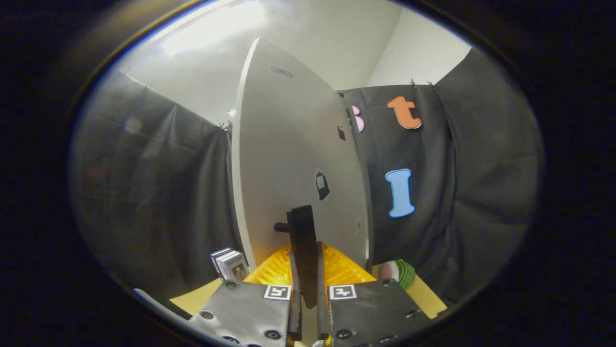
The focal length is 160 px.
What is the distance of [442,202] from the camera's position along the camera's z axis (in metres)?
0.672

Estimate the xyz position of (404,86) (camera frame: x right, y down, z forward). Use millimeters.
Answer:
(625, -724, 753)

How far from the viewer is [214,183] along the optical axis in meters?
0.986

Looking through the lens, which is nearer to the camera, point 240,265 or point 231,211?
point 240,265

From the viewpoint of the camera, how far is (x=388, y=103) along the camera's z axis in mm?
810

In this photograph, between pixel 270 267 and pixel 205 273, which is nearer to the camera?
pixel 270 267

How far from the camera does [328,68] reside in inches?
56.27

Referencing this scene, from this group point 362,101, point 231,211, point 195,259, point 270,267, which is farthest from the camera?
point 231,211

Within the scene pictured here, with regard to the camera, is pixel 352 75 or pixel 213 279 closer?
pixel 213 279

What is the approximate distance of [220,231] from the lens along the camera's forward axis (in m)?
0.911

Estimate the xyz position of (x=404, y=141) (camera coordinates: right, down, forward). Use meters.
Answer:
(0.533, -0.255, 0.780)

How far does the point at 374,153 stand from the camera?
0.861 metres

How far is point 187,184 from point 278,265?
98.8 cm

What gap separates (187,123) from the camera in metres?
0.748

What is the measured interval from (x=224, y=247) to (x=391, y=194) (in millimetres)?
1158

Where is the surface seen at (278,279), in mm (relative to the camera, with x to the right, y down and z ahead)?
(-22, 74, 81)

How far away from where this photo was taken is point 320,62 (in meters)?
1.310

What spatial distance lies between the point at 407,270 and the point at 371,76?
2.314 metres

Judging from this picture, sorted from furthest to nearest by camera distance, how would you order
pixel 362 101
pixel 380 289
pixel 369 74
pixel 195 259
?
pixel 369 74, pixel 362 101, pixel 195 259, pixel 380 289

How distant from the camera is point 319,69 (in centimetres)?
144.0

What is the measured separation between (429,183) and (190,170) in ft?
4.749

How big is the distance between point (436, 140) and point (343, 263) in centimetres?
97.3

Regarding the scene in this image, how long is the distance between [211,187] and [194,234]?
40.9 cm
